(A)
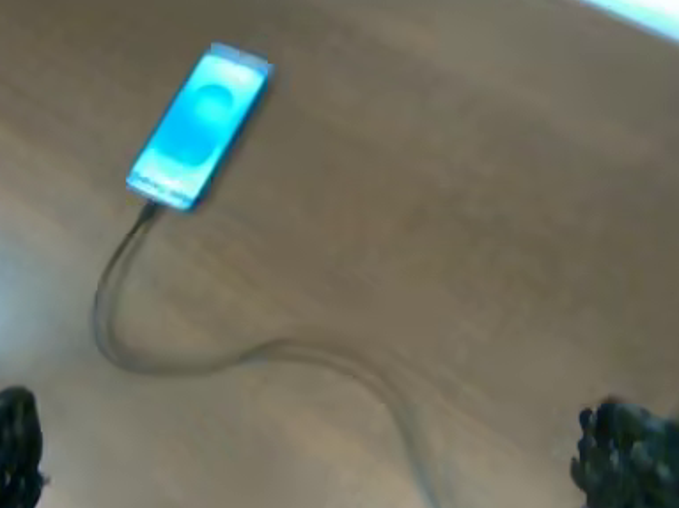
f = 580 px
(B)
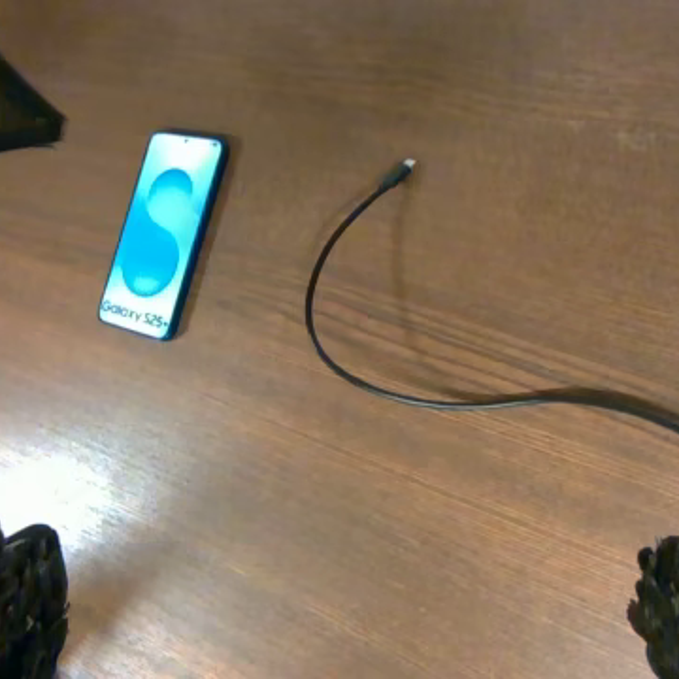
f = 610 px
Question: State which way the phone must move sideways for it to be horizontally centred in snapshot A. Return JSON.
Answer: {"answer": "right"}

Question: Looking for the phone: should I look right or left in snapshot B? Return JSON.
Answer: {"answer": "left"}

